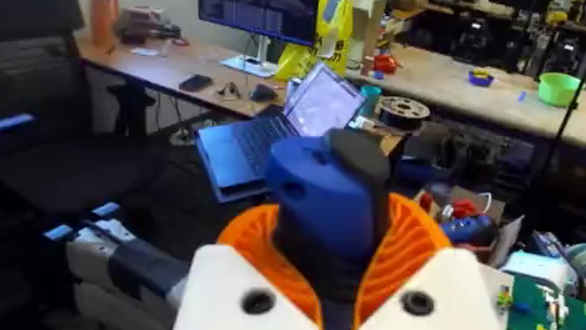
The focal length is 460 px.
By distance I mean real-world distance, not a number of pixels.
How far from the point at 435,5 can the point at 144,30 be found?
10.752 ft

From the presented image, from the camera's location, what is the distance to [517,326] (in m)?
0.735

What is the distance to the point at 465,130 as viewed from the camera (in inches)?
122.10

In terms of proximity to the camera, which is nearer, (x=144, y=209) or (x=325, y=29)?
(x=325, y=29)

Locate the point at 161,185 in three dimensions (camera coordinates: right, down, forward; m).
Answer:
(-0.711, 0.114, 2.548)

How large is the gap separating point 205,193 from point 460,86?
4.855 feet

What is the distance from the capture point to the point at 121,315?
0.532 m

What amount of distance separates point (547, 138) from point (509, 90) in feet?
1.755

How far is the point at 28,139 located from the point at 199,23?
1322 mm

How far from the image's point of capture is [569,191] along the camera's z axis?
2.168 m

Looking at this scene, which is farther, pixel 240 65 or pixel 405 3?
pixel 405 3

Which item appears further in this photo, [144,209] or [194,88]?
[144,209]

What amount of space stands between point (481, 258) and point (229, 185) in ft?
1.983

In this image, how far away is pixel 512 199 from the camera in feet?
8.477

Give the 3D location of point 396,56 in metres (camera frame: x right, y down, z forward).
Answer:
(0.628, -0.653, 2.741)

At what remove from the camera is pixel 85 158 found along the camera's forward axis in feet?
6.162

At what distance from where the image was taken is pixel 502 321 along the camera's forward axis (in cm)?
74.6

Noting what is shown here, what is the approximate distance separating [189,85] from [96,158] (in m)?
0.481

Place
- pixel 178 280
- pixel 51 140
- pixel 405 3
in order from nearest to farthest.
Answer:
pixel 178 280 → pixel 51 140 → pixel 405 3

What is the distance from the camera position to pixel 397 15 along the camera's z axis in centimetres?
430.3

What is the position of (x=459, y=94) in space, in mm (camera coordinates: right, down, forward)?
(837, -356, 2259)

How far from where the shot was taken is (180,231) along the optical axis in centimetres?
222.0

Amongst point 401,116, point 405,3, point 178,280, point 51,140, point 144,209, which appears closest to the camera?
point 178,280
